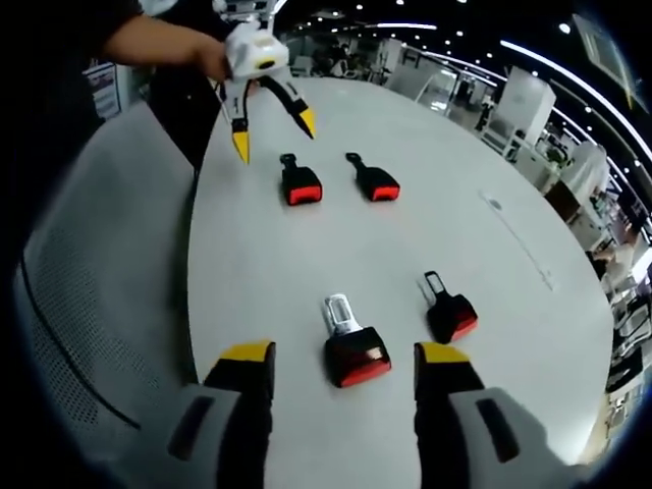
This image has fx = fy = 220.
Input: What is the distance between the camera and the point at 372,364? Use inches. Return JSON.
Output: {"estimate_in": 6.0}
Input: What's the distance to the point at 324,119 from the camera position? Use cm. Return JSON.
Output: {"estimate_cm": 54.7}
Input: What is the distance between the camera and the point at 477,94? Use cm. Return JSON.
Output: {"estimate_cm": 341.5}
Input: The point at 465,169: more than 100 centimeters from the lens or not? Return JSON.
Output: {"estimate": false}
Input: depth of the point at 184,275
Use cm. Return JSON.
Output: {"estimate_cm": 21.3}
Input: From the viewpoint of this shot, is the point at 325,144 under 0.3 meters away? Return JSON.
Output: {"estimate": false}
